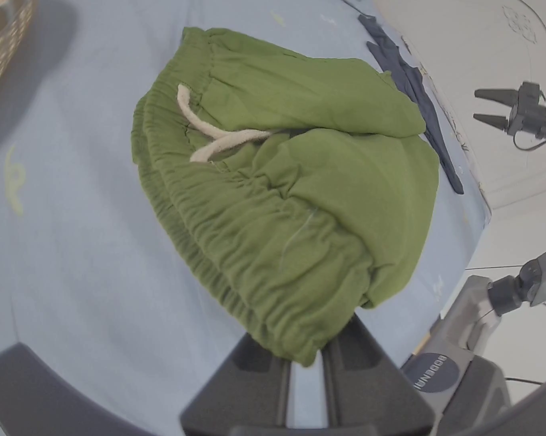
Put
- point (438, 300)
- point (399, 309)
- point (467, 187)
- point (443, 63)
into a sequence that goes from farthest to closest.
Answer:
point (443, 63) → point (467, 187) → point (438, 300) → point (399, 309)

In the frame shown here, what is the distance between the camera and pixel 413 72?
542 millimetres

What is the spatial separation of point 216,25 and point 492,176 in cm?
105.5

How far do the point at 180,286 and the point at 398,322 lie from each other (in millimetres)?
246

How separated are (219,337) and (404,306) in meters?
0.228

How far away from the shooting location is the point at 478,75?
47.3 centimetres

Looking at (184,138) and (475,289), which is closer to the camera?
(184,138)

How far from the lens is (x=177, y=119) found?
0.370ft

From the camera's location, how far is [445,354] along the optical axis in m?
0.209

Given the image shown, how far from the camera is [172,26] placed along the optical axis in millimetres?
167

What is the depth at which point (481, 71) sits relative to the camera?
0.453 meters

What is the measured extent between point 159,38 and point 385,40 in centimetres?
67.8

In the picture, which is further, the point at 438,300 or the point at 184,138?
the point at 438,300

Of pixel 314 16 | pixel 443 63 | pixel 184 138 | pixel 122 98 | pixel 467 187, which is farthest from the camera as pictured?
pixel 443 63

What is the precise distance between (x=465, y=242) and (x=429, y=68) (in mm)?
881

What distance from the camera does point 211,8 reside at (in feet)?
0.647

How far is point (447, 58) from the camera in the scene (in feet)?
1.832

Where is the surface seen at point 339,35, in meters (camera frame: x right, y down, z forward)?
(0.143, -0.422, 0.349)

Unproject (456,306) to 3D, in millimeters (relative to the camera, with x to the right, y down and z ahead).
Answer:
(356, 198, 309)

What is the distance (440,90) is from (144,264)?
1.166m

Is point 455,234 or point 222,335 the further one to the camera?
point 455,234

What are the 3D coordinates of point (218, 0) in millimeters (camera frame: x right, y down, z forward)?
(-99, -317, 207)

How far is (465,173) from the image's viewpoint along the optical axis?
0.549 m
